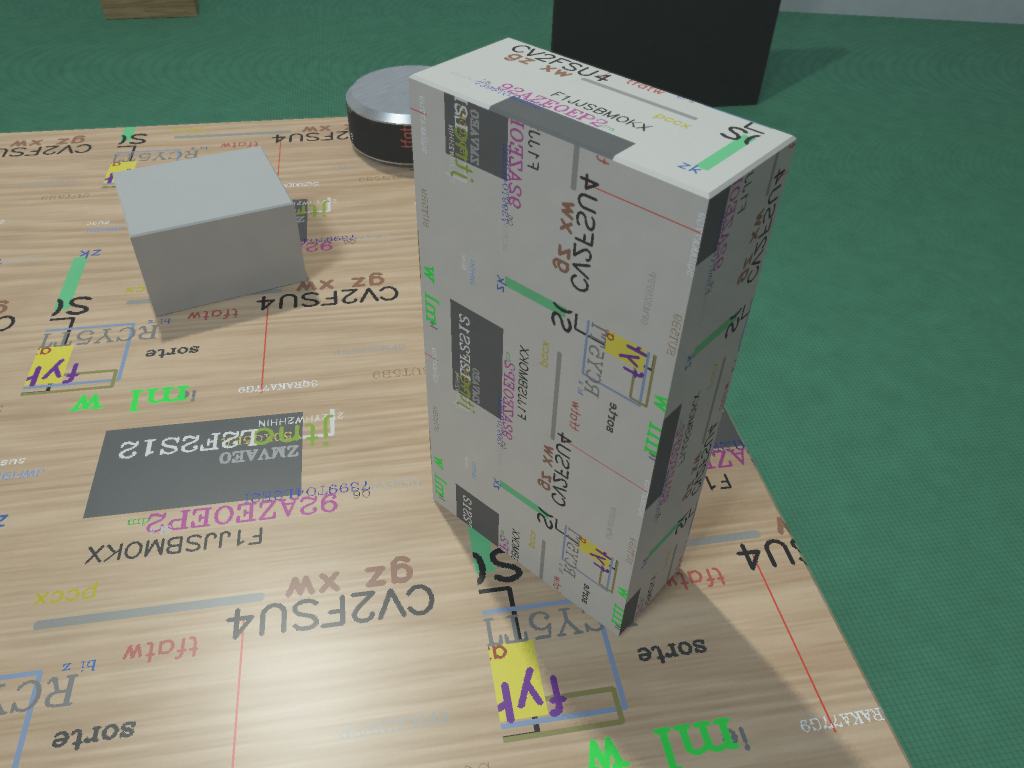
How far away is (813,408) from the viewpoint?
5.434 feet

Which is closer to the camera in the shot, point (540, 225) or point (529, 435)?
point (540, 225)

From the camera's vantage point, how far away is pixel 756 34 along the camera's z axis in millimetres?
2572

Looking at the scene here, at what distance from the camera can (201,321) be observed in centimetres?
40.3

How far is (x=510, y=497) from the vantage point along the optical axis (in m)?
0.28

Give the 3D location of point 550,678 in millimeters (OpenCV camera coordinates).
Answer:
(13, 96, 270)

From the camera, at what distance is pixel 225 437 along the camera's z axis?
1.136 feet

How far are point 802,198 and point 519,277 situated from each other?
2.26m

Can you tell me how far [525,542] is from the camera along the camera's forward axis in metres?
0.29

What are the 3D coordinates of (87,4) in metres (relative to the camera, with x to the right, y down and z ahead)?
(-1.680, -1.502, 3.286)

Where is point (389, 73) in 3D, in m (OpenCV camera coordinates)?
(-0.081, -0.204, 0.546)

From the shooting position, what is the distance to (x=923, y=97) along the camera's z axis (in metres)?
2.82

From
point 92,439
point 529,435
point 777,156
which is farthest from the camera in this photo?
point 92,439

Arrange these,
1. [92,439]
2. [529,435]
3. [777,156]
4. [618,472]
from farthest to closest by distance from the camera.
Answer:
[92,439]
[529,435]
[618,472]
[777,156]

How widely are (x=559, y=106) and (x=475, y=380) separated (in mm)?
93

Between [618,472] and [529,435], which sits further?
[529,435]

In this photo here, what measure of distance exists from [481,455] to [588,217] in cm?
11.2

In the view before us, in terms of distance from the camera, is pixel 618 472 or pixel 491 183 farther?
pixel 618 472

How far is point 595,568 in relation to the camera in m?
0.27

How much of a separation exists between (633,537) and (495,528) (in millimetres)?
69

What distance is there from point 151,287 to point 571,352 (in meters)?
0.26

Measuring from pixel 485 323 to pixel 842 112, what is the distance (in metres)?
2.83

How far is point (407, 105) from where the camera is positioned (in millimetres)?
510
